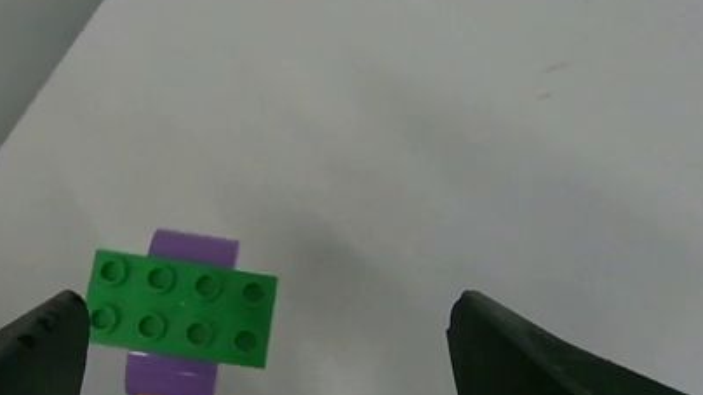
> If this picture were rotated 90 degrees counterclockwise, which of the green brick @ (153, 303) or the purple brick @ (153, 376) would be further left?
The green brick.
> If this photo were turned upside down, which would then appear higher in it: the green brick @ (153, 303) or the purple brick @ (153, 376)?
The purple brick.
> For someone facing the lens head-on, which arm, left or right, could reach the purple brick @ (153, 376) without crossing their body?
Right.
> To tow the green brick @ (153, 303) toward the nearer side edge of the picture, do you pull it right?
No.
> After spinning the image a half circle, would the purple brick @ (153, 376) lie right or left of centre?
Right.
